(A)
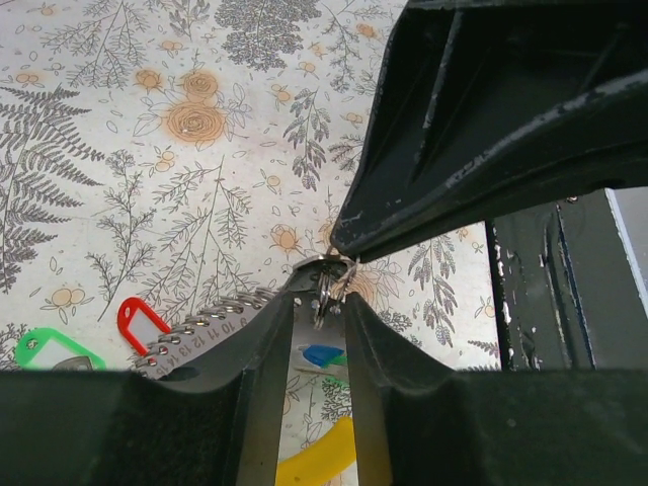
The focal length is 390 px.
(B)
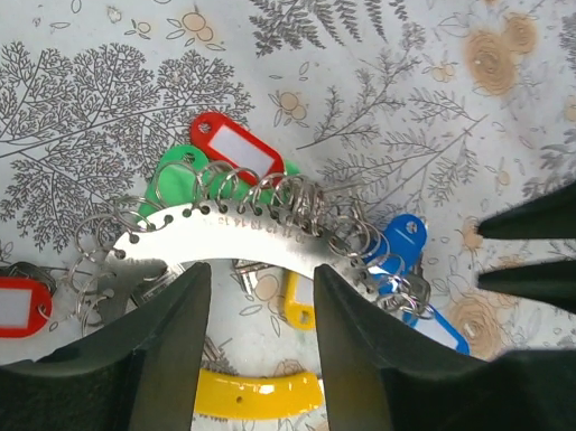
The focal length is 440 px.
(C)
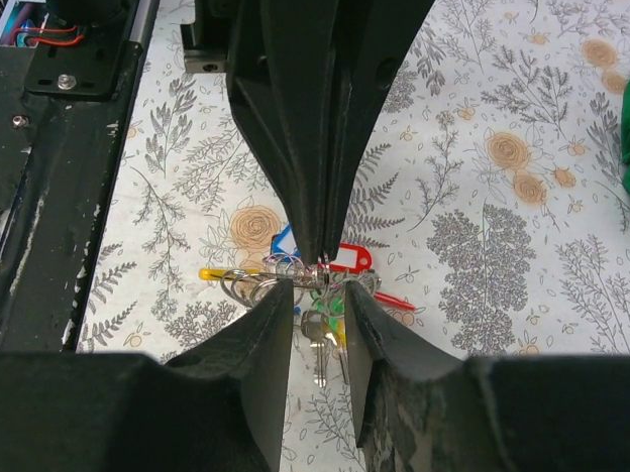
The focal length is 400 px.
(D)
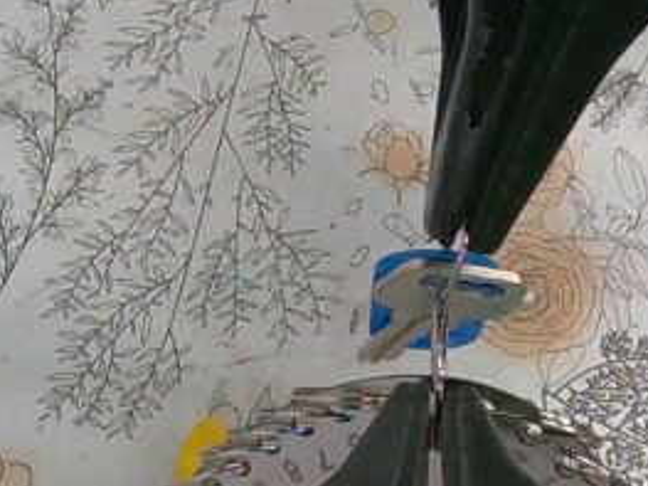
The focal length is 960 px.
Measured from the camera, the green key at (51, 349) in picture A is 203 mm away.
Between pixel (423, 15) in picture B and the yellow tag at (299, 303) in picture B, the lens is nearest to the yellow tag at (299, 303) in picture B.
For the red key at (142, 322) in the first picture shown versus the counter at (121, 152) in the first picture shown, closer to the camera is the red key.
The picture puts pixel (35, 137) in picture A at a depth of 259 mm.
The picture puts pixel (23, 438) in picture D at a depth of 245 mm.
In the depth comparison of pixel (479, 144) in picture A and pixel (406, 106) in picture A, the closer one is pixel (479, 144) in picture A.
